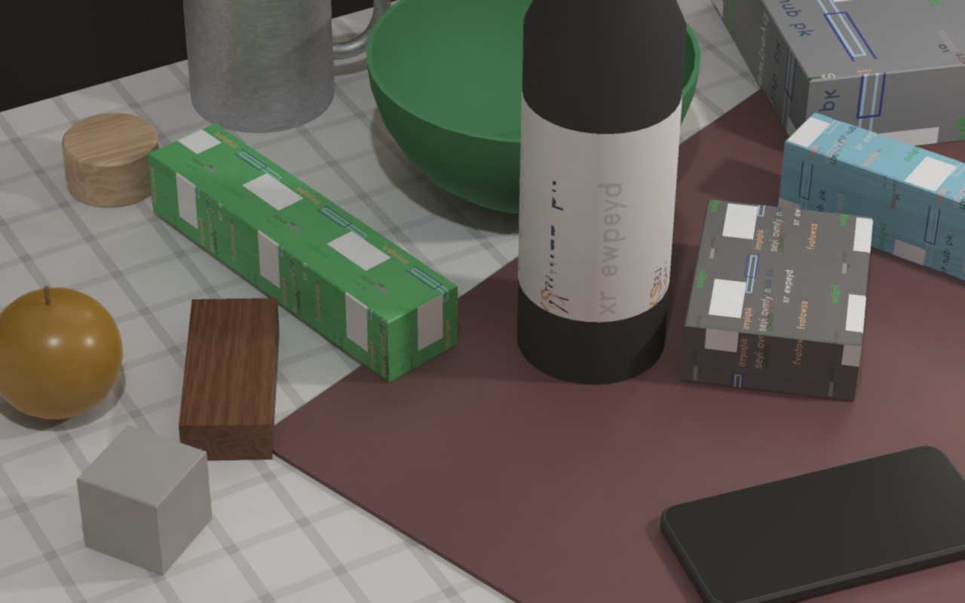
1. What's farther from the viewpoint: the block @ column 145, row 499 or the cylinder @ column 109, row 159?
The cylinder.
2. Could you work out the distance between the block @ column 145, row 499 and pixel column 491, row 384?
Approximately 0.7 feet.
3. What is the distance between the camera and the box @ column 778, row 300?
Approximately 3.9 feet.
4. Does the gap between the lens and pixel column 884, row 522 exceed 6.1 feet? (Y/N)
N.
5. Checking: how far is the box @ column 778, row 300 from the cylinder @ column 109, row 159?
Approximately 1.2 feet.
